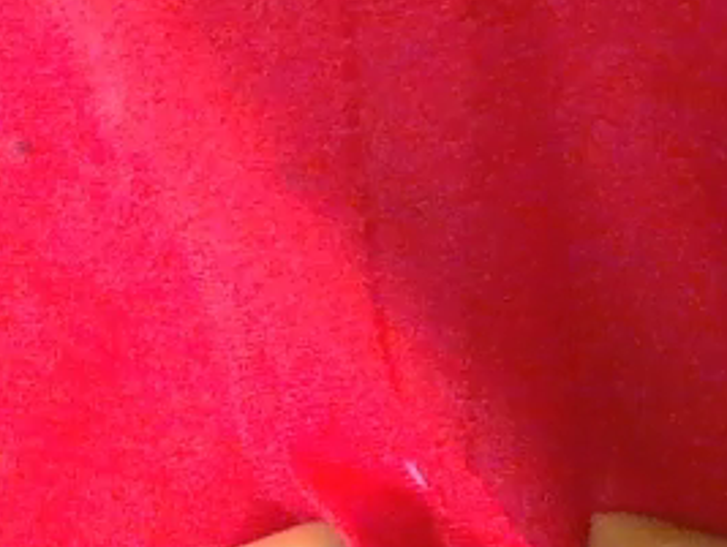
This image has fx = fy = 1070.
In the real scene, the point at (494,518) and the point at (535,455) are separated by 0.6 centimetres, point to point.
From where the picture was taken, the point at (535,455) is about 9.1 centimetres away.
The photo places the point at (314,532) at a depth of 9.0 centimetres.
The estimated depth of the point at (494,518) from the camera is 9.0 centimetres.
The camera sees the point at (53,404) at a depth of 10.2 centimetres.
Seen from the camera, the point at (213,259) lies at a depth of 9.4 centimetres.
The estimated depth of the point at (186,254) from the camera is 10.5 centimetres.
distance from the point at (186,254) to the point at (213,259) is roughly 1.1 centimetres
